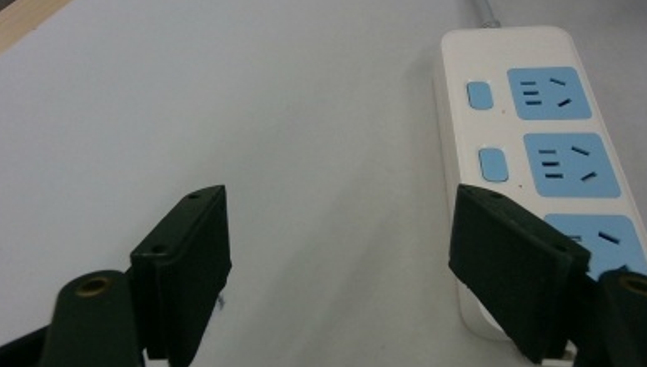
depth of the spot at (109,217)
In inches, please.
8.3
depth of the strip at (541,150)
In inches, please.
6.8
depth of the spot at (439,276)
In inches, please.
7.1
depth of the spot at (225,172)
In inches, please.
8.6
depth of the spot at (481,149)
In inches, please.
7.0
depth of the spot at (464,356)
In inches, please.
6.4
